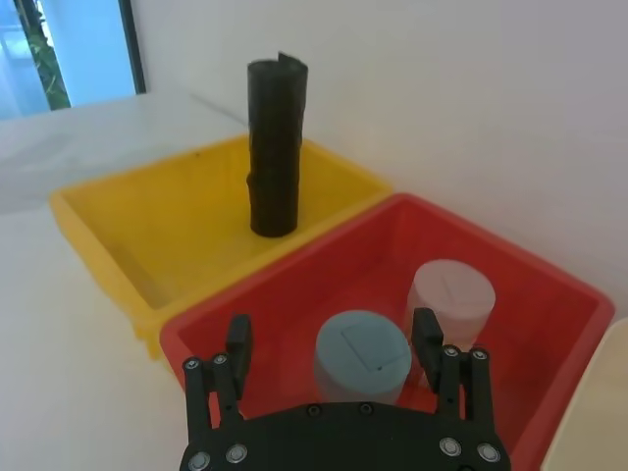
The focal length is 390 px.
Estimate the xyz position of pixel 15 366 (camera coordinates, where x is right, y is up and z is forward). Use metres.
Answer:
(-0.208, -0.091, 0.266)

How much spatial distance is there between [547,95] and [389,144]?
163 millimetres

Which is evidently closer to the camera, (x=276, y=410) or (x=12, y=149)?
(x=276, y=410)

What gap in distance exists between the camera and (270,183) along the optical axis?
349 millimetres

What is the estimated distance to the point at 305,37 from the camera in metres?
0.46

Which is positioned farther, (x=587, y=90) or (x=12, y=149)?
(x=12, y=149)

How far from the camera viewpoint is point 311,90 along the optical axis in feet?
1.58

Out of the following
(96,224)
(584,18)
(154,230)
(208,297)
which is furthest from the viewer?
(154,230)

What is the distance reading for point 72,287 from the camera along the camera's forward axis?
32.4 centimetres

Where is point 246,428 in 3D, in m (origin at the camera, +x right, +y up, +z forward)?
(-0.019, -0.053, 0.106)

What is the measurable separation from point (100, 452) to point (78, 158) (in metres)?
0.39

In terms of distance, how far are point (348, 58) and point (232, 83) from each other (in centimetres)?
24.3

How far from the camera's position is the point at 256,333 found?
0.28 m

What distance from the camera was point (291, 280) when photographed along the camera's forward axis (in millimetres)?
276

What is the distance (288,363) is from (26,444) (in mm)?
165

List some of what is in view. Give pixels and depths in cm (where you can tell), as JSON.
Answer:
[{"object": "blue-capped jar", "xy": [362, 356], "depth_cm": 19.5}, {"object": "clear jar", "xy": [450, 295]}]

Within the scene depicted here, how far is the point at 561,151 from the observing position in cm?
31.0

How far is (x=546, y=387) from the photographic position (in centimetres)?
21.0
